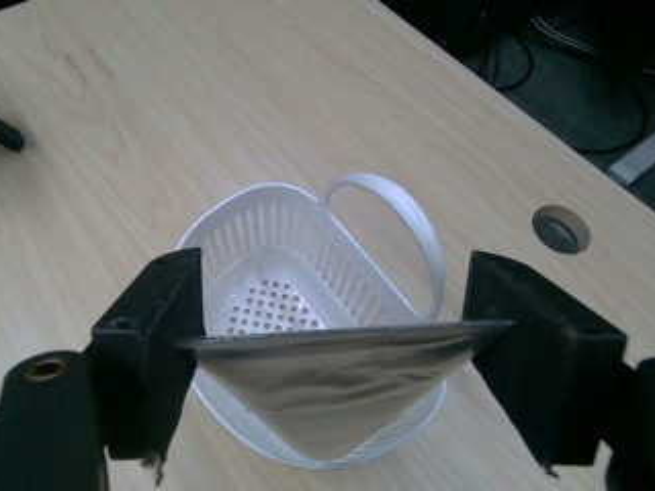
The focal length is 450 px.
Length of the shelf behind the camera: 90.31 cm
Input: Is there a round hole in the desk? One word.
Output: Yes
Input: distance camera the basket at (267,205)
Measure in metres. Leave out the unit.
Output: 0.280
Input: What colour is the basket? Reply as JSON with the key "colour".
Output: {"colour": "white"}
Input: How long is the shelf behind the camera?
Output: It is 90.31 cm long.
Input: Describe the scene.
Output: Two black gripper fingers hold a shiny, silvery item above a plastic basket with slotted sides and a looped handle. The basket sits on a light wood-grain desk with a round hole in it. Beyond the desk's edge, some cables lie on a dark floor.
